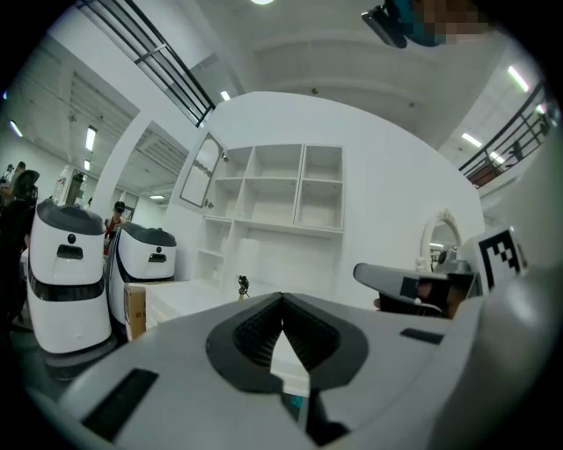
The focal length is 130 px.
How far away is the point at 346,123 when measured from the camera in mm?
1127

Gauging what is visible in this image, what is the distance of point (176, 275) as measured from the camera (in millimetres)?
1250

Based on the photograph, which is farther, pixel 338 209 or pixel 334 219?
pixel 334 219

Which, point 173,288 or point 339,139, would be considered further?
point 339,139

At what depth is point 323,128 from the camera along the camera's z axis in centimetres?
117.6

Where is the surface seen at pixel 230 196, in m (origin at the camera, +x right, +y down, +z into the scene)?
(-0.466, -0.281, 1.188)

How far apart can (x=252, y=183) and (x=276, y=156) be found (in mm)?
329

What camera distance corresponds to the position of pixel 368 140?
1.03 m

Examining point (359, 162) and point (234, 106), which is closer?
point (359, 162)

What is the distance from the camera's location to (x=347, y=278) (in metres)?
0.85

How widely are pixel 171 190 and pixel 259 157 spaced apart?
4.55 metres

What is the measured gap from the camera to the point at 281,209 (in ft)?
3.45

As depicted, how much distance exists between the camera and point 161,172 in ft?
8.96

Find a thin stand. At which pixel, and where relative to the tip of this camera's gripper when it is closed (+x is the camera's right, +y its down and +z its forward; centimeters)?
[243, 286], offset (-19.4, 25.1, 50.7)

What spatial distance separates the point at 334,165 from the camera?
0.99 meters

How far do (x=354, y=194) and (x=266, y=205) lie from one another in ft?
2.33

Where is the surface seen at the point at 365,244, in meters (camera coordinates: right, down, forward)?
(0.615, 0.135, 0.864)

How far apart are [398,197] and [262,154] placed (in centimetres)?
119.0
